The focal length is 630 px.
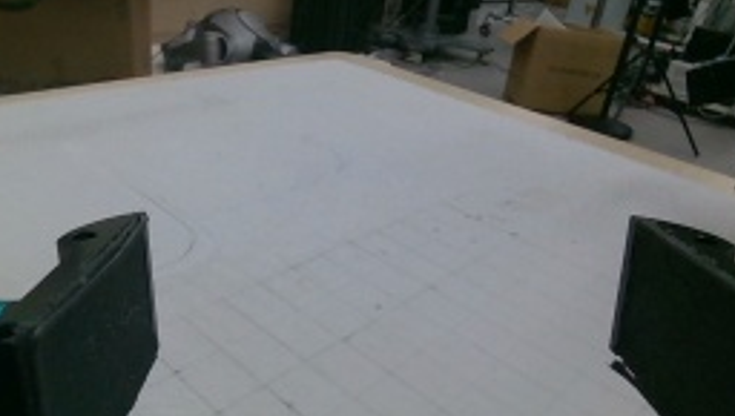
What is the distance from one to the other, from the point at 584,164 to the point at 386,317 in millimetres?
260

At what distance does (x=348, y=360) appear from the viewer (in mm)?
229

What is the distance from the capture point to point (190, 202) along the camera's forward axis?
0.318 m

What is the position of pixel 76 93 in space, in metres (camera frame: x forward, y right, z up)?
(0.438, -0.211, 0.083)

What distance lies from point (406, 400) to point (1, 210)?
8.22 inches

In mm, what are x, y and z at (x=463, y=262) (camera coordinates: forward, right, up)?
(307, 46, -27)

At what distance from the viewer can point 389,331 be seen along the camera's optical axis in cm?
24.8

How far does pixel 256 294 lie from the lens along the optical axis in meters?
0.256

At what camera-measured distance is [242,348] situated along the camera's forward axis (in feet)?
0.736

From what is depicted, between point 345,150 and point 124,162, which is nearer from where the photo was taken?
point 124,162

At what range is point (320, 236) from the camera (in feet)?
1.005

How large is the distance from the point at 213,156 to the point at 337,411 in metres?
0.214

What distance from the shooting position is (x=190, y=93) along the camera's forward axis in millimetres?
475

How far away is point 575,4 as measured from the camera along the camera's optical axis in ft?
13.111

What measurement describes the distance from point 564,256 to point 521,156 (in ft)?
0.465

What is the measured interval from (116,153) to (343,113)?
0.605 ft

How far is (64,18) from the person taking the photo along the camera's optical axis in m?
2.079

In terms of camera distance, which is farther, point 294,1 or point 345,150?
point 294,1

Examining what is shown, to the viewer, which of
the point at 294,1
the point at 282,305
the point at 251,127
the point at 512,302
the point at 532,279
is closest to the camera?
the point at 282,305

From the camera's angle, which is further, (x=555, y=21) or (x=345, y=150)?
(x=555, y=21)

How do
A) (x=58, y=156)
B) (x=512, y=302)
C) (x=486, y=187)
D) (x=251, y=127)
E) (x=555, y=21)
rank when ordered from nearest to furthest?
(x=512, y=302) → (x=58, y=156) → (x=486, y=187) → (x=251, y=127) → (x=555, y=21)

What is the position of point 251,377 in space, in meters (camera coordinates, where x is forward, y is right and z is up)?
(0.212, -0.040, -0.059)

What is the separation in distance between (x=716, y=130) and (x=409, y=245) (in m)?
3.034
